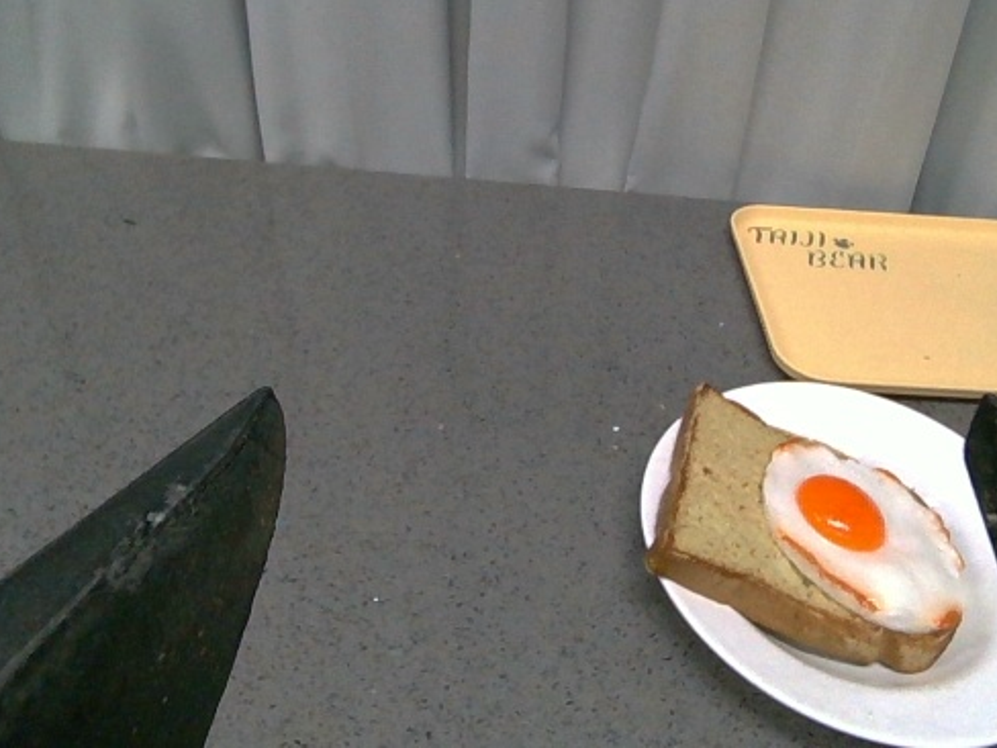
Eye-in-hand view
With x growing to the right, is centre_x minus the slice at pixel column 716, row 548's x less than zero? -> yes
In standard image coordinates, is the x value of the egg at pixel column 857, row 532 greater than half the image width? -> yes
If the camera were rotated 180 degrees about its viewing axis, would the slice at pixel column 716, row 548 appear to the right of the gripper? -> no
